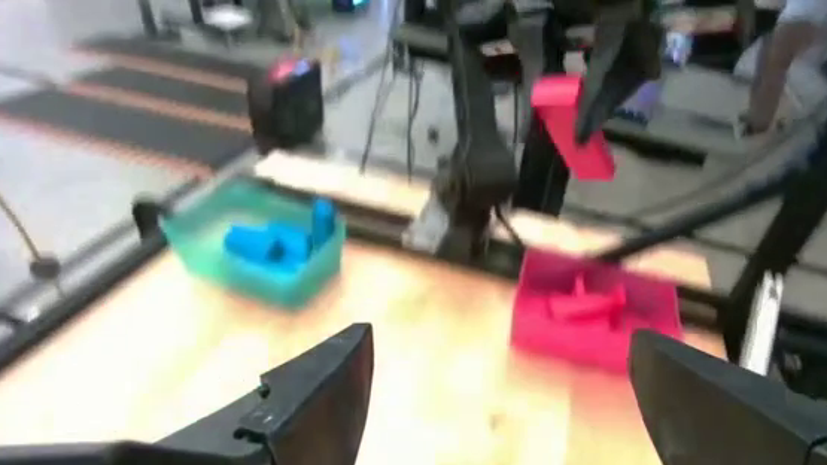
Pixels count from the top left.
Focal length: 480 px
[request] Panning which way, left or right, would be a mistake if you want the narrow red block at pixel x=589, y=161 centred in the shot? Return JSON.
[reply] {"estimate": "left"}
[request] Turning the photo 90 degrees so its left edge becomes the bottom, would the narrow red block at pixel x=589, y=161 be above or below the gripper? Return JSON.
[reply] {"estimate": "above"}
